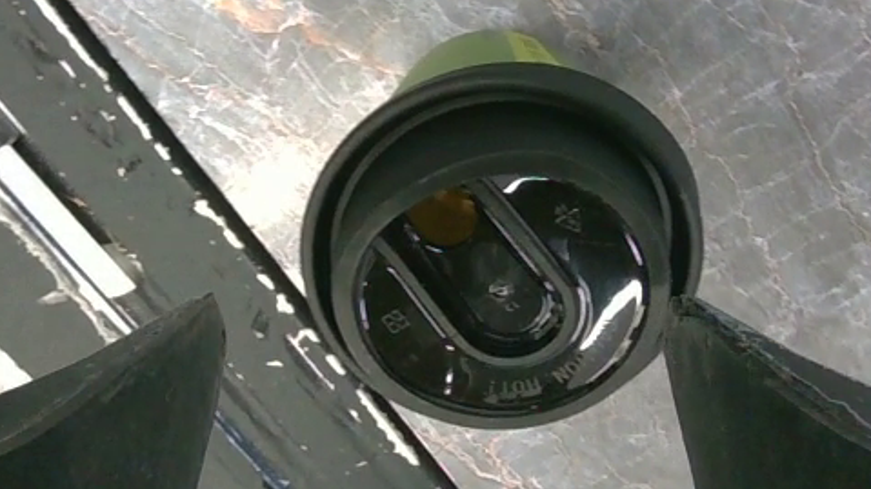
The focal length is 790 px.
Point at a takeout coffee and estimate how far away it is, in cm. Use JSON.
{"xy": [493, 260], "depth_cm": 16.4}
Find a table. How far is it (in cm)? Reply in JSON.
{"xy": [866, 6], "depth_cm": 25.7}
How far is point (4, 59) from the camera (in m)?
0.270
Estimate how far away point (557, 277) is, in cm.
16.2
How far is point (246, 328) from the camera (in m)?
0.316
